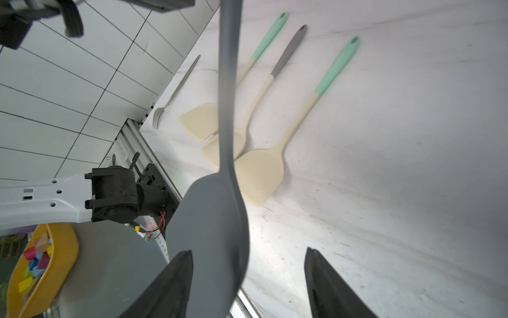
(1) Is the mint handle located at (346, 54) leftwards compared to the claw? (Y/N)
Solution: N
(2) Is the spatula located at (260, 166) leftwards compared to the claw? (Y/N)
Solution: N
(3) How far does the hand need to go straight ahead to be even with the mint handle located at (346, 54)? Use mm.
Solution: 281
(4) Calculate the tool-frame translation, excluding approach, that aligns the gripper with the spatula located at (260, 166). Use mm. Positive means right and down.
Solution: 21, 63
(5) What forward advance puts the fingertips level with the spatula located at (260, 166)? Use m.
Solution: 0.213
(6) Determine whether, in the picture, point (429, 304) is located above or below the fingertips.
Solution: below
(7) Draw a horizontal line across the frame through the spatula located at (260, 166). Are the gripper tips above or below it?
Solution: below
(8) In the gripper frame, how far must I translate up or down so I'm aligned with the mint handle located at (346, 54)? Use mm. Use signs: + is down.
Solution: -101
